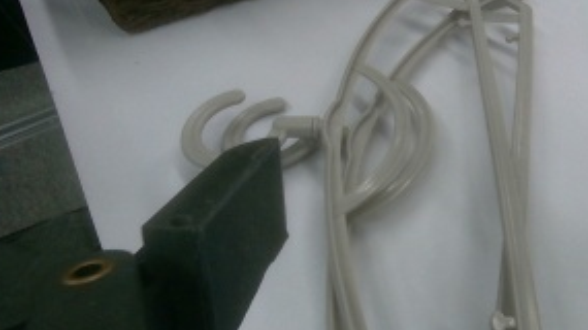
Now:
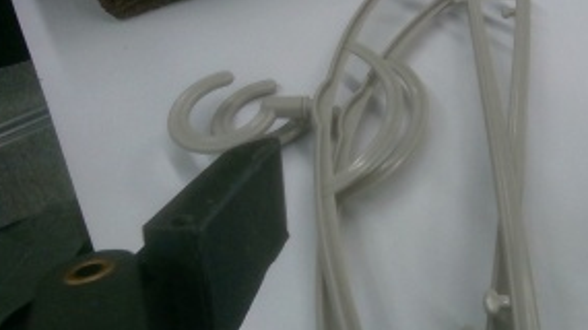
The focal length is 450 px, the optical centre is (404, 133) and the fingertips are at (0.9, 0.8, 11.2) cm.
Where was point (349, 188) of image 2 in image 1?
[359, 208]
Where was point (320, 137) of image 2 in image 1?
[331, 157]
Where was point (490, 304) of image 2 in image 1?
[495, 325]
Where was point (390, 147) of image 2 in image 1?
[399, 168]
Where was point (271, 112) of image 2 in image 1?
[282, 132]
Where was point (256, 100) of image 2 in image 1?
[267, 118]
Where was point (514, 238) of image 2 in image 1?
[520, 260]
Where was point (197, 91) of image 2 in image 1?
[208, 109]
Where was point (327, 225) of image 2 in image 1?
[339, 245]
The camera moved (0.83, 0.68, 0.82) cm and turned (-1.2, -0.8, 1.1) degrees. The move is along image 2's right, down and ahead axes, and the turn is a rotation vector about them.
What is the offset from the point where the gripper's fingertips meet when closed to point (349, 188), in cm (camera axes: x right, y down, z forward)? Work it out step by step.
Match in image 1: (359, 208)
Lens distortion: small
Without the rotation = (359, 208) rotated by (1.2, 0.8, -1.1) degrees = (367, 199)
Parallax in x = 367 - 349 = 18 px
Pixels from centre = 367 - 404 = -37 px
Depth = (focal length * move right - pixels from centre * move ahead) / parallax = (450 * 0.83 - (-37) * 0.82) / 18 = (373.5 - (-30.34)) / 18 = 403.84 / 18 = 22.4 cm
Right of the camera = (x - centre x) * depth / focal length = (349 - 404) * 22.4 / 450 = -2.7 cm
Down from the camera = (y - centre y) * depth / focal length = (188 - 133) * 22.4 / 450 = 2.7 cm
Offset = (right, down, depth) - fingertips = (-2.7, 2.7, 22.4) - (0.9, 0.8, 11.2) = (-3.6, 1.9, 11.2) cm
Is that point where the fingertips would close? no
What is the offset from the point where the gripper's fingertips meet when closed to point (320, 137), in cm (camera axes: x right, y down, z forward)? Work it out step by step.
Match in image 1: (331, 157)
Lens distortion: small
Without the rotation = (331, 157) rotated by (1.2, 0.8, -1.1) degrees = (338, 149)
Parallax in x = 338 - 320 = 18 px
Pixels from centre = 338 - 404 = -66 px
Depth = (focal length * move right - pixels from centre * move ahead) / parallax = (450 * 0.83 - (-66) * 0.82) / 18 = (373.5 - (-54.12)) / 18 = 427.62 / 18 = 23.8 cm
Right of the camera = (x - centre x) * depth / focal length = (320 - 404) * 23.8 / 450 = -4.4 cm
Down from the camera = (y - centre y) * depth / focal length = (137 - 133) * 23.8 / 450 = 0.2 cm
Offset = (right, down, depth) - fingertips = (-4.4, 0.2, 23.8) - (0.9, 0.8, 11.2) = (-5.3, -0.6, 12.6) cm
Is that point where the fingertips would close? no
